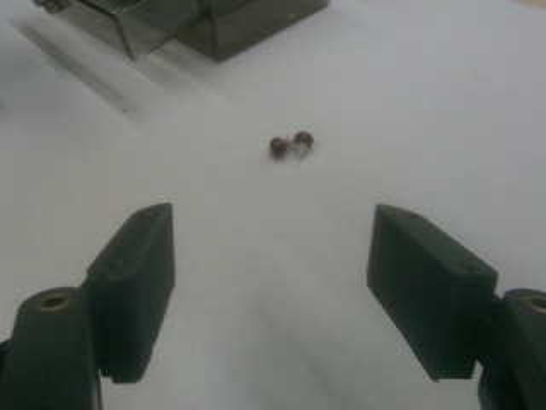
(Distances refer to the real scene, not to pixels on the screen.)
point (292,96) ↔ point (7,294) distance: 8.2 in.
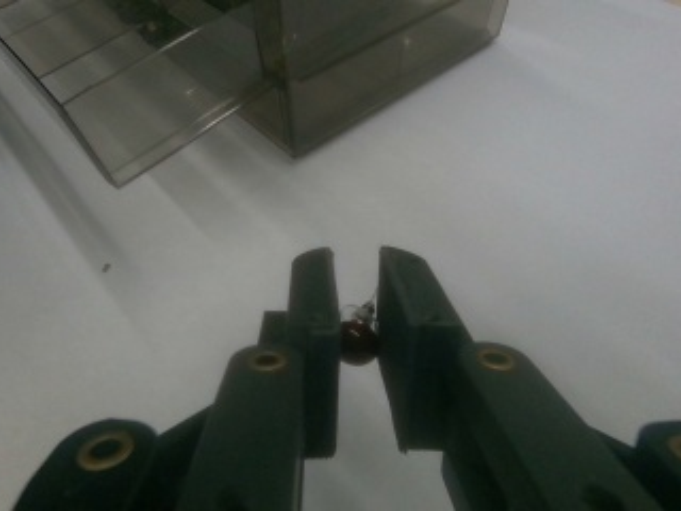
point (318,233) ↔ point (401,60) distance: 3.3 in.
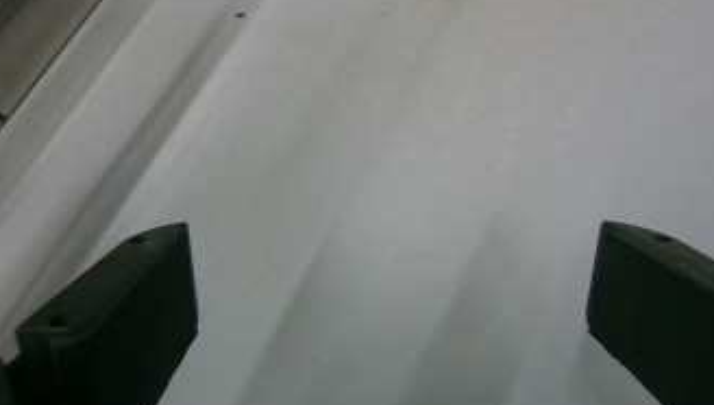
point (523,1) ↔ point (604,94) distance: 1.7 in.
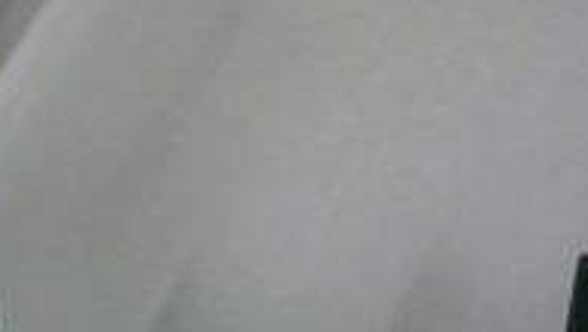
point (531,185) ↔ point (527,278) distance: 0.8 in.
